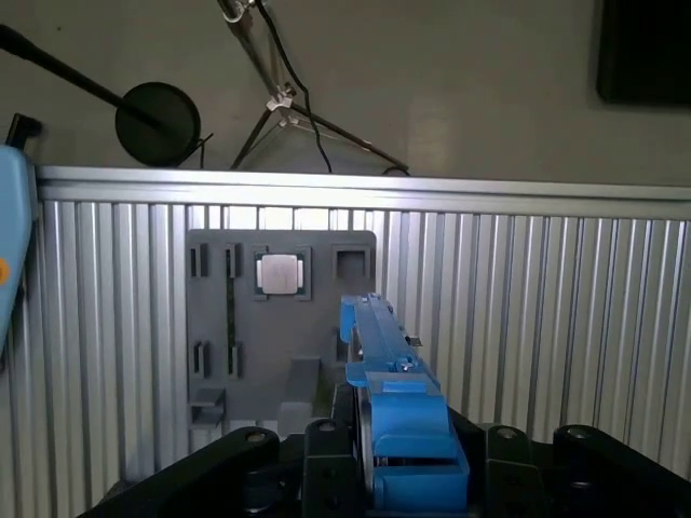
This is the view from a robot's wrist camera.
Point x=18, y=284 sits 17 in from the camera.
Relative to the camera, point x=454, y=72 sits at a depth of 49 in.
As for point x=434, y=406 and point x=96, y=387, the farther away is point x=96, y=387.
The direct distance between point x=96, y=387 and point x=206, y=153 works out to 35 in.
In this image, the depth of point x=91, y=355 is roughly 18 in.
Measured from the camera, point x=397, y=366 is 6 in away.
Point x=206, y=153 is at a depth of 48 in.
